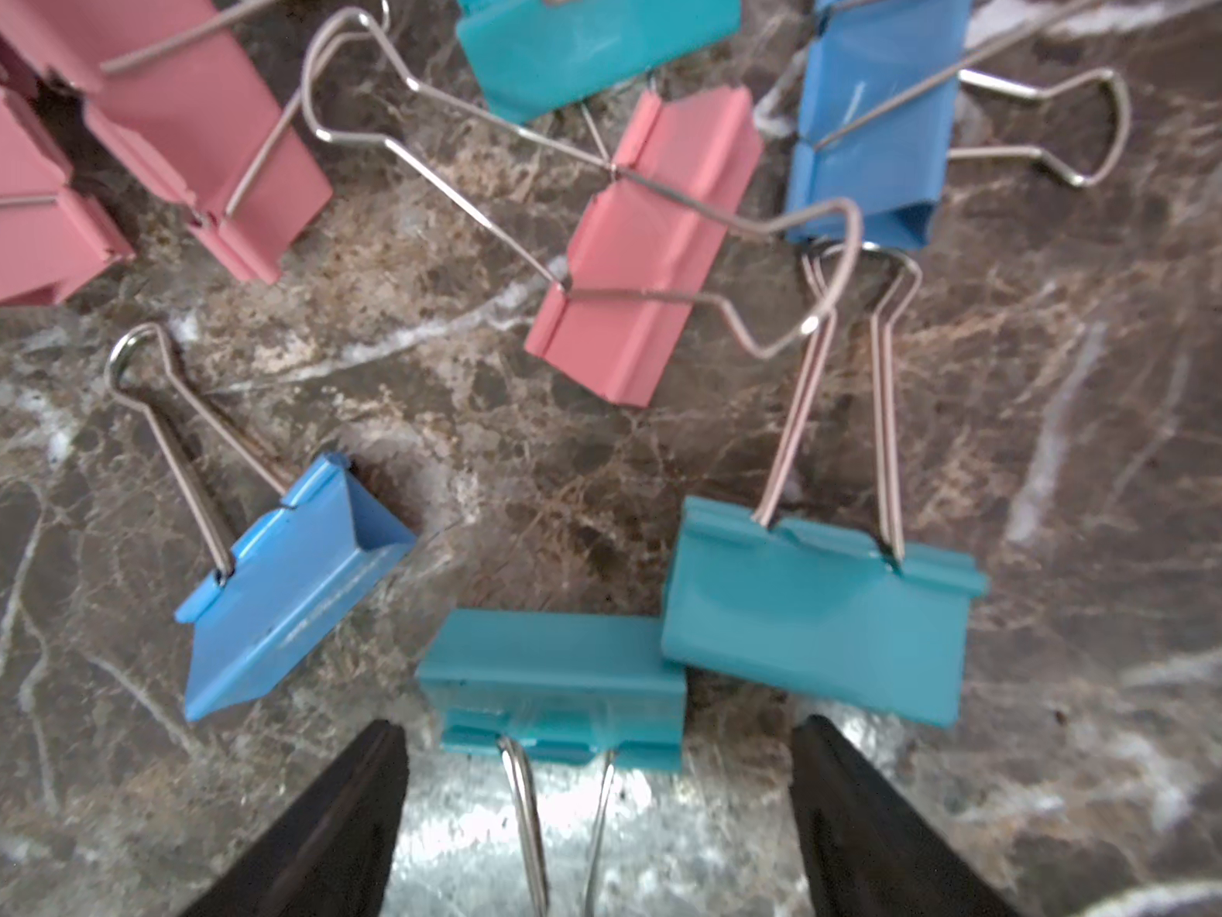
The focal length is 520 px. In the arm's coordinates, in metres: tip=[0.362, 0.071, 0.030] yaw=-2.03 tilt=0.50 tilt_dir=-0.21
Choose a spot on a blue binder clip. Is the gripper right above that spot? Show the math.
Blue binder clip: pixel (319, 551)
Where the gripper would land: (597, 732)
Error right in the image ≈ -0.055 m
Error up in the image ≈ 0.033 m
Image right, in the arm's axes = (cos(yaw), sin(yaw)) = (cos(-2.03), sin(-2.03)) = (-0.443, -0.896)
Image up, in the arm's axes = (-sin(yaw), cos(yaw)) = (0.896, -0.443)
Move = error right * image right + error up * image up = -0.055 * (-0.443, -0.896) + 0.033 * (0.896, -0.443) = (0.054, 0.035) m
Goal = tip + move = (0.362, 0.071) + (0.054, 0.035) = (0.416, 0.106) m
Distance to move = sqrt(0.054^2 + 0.035^2) = 0.064 m
Lined up (within 0.02 m)? 0.064 >= 0.02, so no
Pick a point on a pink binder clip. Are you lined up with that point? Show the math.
Pink binder clip: pixel (180, 105)
Where the gripper would land: (597, 732)
Error right in the image ≈ -0.066 m
Error up in the image ≈ 0.104 m
Image right, in the arm's axes = (cos(yaw), sin(yaw)) = (cos(-2.03), sin(-2.03)) = (-0.443, -0.896)
Image up, in the arm's axes = (-sin(yaw), cos(yaw)) = (0.896, -0.443)
Move = error right * image right + error up * image up = -0.066 * (-0.443, -0.896) + 0.104 * (0.896, -0.443) = (0.122, 0.013) m
Goal = tip + move = (0.362, 0.071) + (0.122, 0.013) = (0.484, 0.084) m
Distance to move = sqrt(0.122^2 + 0.013^2) = 0.123 m
Lined up (within 0.02 m)? 0.123 >= 0.02, so no
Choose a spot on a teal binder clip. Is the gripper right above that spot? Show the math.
Teal binder clip: pixel (799, 605)
Where the gripper would land: (597, 732)
Error right in the image ≈ 0.036 m
Error up in the image ≈ 0.026 m
Image right, in the arm's axes = (cos(yaw), sin(yaw)) = (cos(-2.03), sin(-2.03)) = (-0.443, -0.896)
Image up, in the arm's axes = (-sin(yaw), cos(yaw)) = (0.896, -0.443)
Move = error right * image right + error up * image up = 0.036 * (-0.443, -0.896) + 0.026 * (0.896, -0.443) = (0.007, -0.044) m
Goal = tip + move = (0.362, 0.071) + (0.007, -0.044) = (0.369, 0.027) m
Distance to move = sqrt(0.007^2 + (-0.044)^2) = 0.045 m
Lined up (within 0.02 m)? 0.045 >= 0.02, so no
